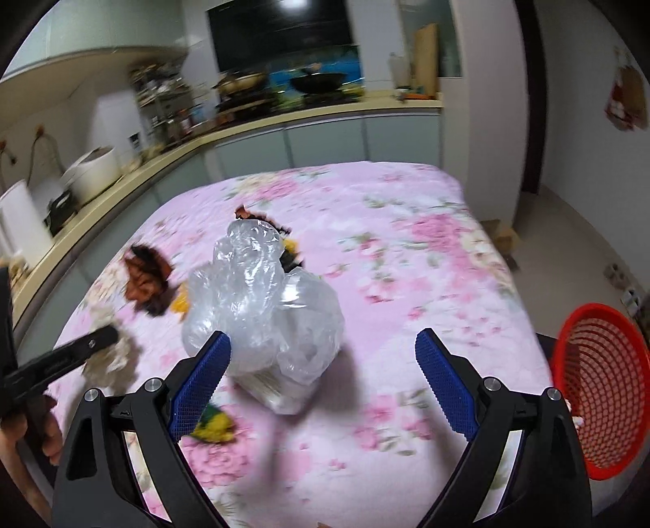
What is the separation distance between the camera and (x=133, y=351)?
20.8 cm

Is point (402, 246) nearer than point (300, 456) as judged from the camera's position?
No

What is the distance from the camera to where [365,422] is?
5.42 inches

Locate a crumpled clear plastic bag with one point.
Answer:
(264,308)

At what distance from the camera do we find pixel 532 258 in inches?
42.18

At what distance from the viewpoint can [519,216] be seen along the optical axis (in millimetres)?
1385

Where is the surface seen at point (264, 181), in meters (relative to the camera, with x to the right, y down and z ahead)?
(-0.120, -0.176, 0.484)

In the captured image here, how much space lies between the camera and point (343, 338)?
0.634ft

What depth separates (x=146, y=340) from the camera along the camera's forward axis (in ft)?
0.721

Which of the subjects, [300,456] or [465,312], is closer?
[300,456]

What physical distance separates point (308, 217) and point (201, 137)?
1.114 m

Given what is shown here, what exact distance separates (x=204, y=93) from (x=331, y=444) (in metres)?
1.897

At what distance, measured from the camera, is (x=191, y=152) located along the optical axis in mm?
973

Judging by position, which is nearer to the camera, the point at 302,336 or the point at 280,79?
the point at 302,336

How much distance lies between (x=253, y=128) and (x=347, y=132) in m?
0.442

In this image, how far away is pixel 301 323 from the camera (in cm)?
12.2

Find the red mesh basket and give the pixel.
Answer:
(597, 385)

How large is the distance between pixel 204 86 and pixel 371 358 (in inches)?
73.30

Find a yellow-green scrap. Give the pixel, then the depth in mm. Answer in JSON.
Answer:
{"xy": [213, 423], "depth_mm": 133}

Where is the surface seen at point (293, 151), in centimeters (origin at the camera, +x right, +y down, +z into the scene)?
(-13.7, -54.2, 108.5)
